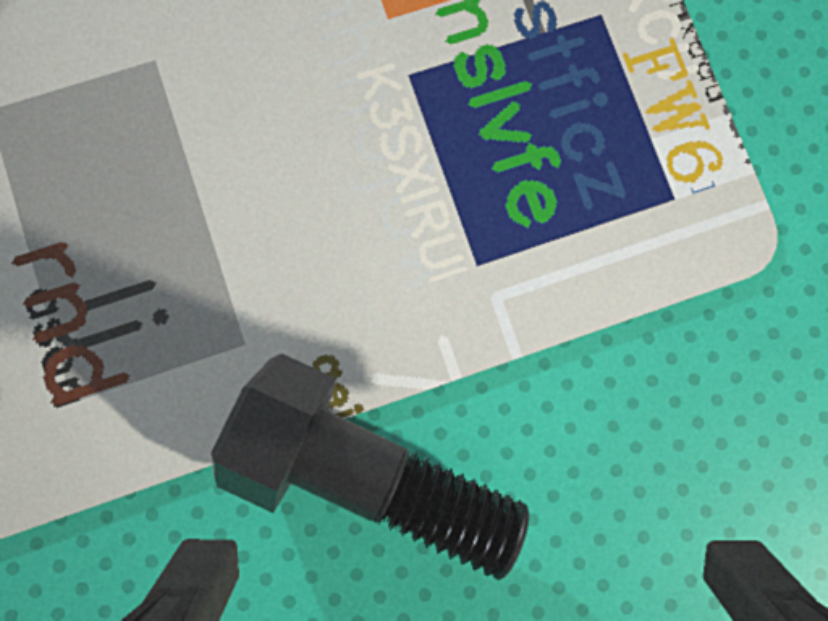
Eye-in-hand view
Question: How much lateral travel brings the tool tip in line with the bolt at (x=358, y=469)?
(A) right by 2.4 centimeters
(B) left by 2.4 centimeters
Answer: B

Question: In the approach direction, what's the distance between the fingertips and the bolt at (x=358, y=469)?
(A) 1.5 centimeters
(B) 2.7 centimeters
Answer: B

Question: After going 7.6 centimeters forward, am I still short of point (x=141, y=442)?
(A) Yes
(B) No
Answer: B

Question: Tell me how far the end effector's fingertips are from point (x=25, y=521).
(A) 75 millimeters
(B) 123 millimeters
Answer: B

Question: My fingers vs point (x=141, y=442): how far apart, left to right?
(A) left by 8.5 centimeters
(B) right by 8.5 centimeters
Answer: A

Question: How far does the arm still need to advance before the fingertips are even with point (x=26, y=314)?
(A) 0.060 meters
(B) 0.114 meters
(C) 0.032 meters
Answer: A

